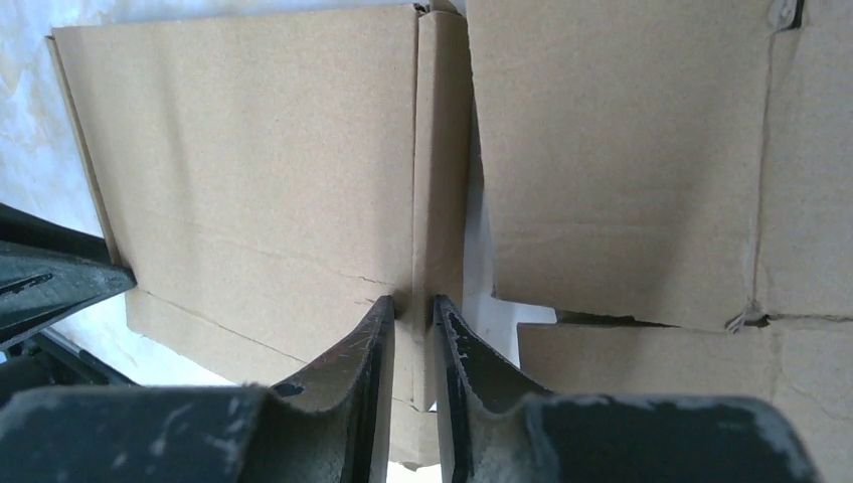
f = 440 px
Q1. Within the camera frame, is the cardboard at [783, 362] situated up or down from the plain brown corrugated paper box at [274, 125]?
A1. down

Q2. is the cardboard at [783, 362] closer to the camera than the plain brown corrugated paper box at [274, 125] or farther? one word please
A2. closer

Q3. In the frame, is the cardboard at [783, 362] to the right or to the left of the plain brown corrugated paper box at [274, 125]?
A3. right

